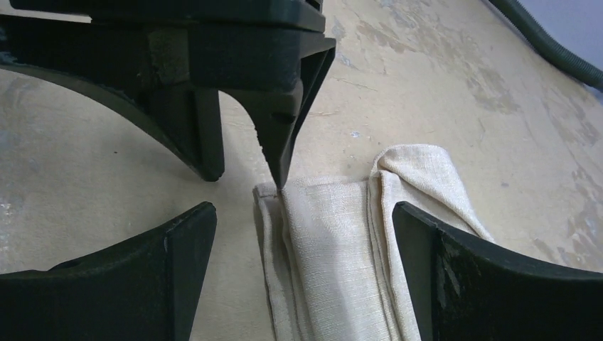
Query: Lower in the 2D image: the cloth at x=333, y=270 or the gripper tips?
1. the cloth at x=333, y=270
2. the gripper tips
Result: 1.
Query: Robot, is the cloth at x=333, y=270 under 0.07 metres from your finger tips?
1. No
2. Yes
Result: 2.
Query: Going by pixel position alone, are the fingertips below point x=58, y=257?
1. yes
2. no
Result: 2.
